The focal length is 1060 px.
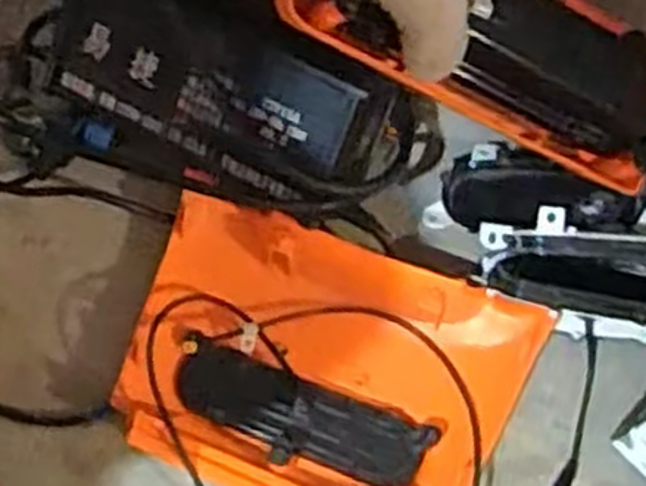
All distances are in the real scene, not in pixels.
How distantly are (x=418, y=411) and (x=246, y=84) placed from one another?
229 mm

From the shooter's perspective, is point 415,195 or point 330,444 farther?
point 415,195

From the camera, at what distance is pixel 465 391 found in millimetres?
662

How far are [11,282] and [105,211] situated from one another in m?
0.078

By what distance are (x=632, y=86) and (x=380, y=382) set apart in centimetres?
24.7

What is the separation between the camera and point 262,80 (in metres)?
0.640

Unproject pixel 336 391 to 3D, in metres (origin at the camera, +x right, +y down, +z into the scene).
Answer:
(0.009, 0.095, 0.673)

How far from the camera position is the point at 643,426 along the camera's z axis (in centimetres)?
60.6

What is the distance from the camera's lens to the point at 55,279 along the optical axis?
713 millimetres

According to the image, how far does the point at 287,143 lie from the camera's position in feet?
2.101

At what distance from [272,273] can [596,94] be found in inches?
10.04

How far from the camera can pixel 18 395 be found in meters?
0.685

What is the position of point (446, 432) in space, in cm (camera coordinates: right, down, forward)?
(7.7, 11.8, 65.3)

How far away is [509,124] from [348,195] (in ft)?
0.353

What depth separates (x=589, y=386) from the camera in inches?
26.66

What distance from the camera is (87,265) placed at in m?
0.717

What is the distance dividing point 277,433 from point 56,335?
0.544 feet

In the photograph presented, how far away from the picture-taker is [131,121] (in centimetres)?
67.9

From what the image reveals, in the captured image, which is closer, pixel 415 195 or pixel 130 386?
pixel 130 386

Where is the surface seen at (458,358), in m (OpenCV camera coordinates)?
(0.086, 0.074, 0.671)
